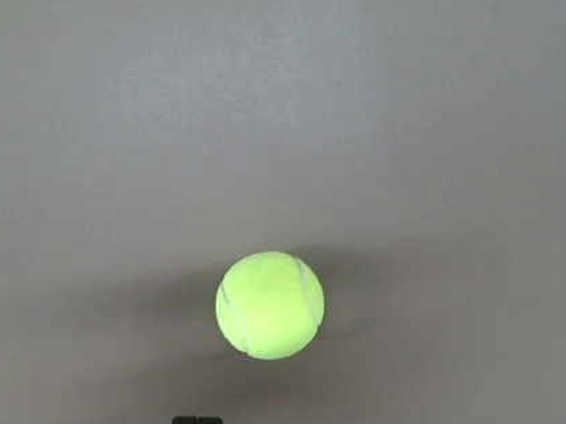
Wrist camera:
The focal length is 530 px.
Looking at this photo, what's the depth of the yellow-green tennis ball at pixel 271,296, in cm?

29.4

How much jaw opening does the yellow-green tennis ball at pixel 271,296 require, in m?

0.062

